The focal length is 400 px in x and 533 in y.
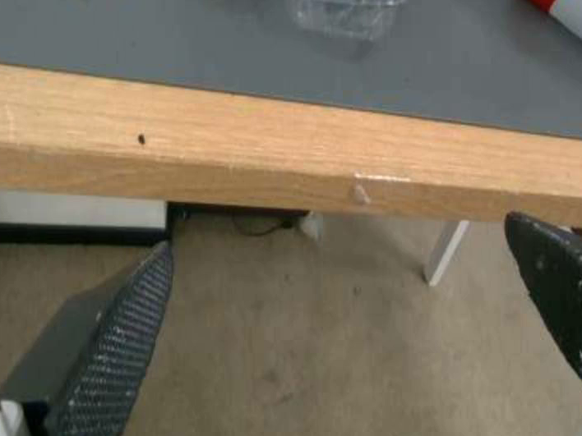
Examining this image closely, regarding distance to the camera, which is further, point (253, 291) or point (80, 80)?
point (253, 291)

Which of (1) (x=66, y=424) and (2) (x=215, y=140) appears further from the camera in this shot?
(2) (x=215, y=140)

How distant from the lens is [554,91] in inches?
13.67

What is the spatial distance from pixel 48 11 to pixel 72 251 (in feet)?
3.10

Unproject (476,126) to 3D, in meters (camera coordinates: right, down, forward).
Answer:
(0.134, -0.050, 0.283)

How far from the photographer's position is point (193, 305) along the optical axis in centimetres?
105.1

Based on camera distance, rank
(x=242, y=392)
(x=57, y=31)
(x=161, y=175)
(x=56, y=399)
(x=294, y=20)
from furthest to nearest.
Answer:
(x=242, y=392) > (x=294, y=20) > (x=57, y=31) > (x=161, y=175) > (x=56, y=399)

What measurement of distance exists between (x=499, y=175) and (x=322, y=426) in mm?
776

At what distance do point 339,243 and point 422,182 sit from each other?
1050mm

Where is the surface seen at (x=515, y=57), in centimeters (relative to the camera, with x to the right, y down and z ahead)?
(21.8, -11.8, 37.9)

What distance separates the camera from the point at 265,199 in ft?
0.73

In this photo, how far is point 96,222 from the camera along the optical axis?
108.6 centimetres

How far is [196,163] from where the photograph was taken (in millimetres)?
207

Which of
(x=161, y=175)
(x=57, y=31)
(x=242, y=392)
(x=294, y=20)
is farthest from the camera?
(x=242, y=392)

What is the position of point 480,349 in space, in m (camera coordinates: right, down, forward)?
(0.551, 0.287, 1.148)

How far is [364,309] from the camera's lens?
114.1cm

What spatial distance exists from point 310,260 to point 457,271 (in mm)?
507

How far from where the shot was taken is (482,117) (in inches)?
11.47

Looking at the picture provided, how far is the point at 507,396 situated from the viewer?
107.6cm

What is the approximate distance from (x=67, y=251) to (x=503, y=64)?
1.09 meters

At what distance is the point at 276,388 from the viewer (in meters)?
0.96

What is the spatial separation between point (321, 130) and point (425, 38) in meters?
0.18

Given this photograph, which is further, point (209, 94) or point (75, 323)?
point (209, 94)
